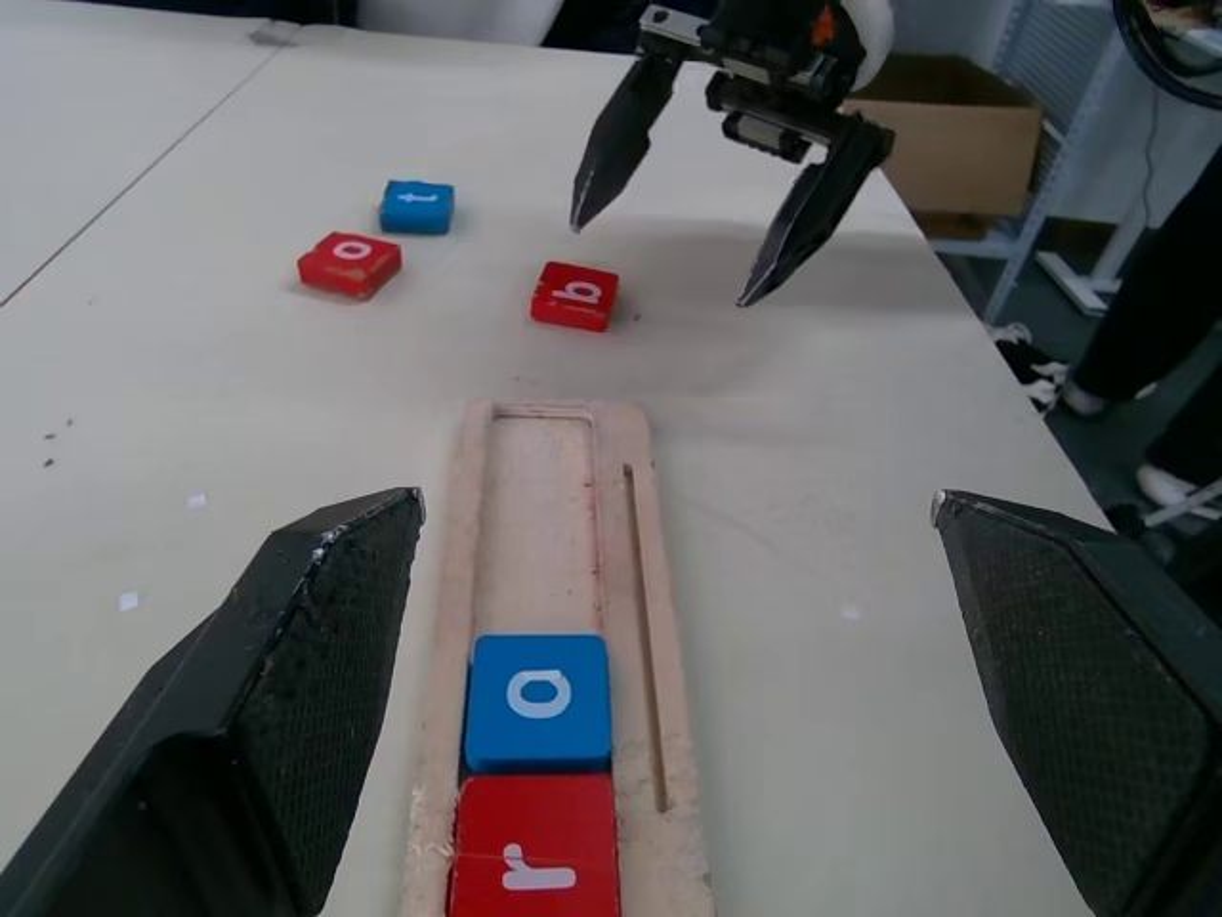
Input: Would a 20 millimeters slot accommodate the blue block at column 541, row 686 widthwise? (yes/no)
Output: no
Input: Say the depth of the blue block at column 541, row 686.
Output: I'd estimate 170 millimeters.
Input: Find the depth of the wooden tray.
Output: Around 212 millimeters.
